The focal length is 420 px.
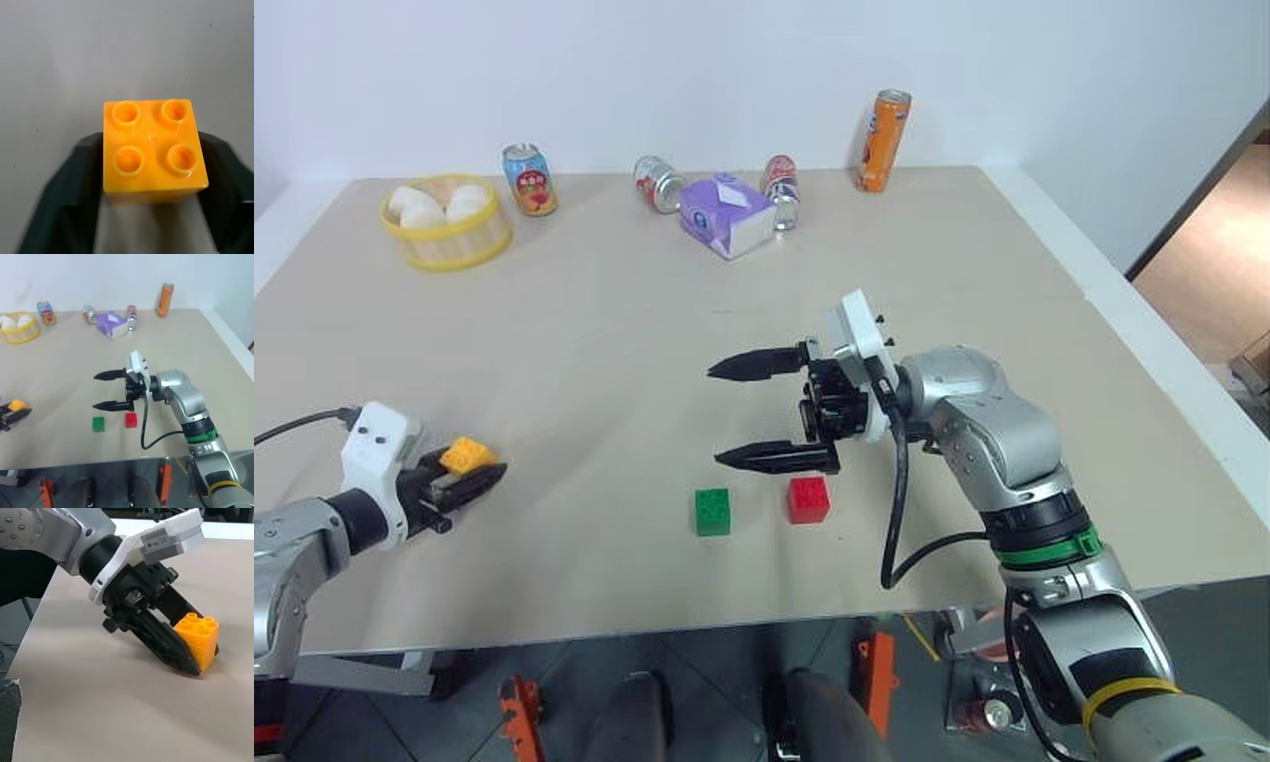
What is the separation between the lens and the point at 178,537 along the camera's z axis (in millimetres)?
325

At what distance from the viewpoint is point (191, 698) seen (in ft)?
1.049

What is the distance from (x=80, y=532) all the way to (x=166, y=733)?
180 mm

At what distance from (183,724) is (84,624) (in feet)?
0.535

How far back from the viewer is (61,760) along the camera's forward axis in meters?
0.260

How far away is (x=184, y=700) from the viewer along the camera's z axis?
0.317 m

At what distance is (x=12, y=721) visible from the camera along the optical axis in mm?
91

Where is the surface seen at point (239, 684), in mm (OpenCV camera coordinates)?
(89, 39, 337)

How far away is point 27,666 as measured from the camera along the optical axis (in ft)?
1.150

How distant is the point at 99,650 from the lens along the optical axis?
14.78 inches

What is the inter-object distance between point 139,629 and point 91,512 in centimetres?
11.0

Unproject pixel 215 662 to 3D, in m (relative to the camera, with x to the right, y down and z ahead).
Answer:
(0.075, 0.024, 0.363)

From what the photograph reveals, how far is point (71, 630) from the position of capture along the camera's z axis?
404 mm

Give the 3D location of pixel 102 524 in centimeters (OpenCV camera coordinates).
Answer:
(-2.1, -9.4, 36.6)

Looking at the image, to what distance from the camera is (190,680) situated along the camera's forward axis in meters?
0.340
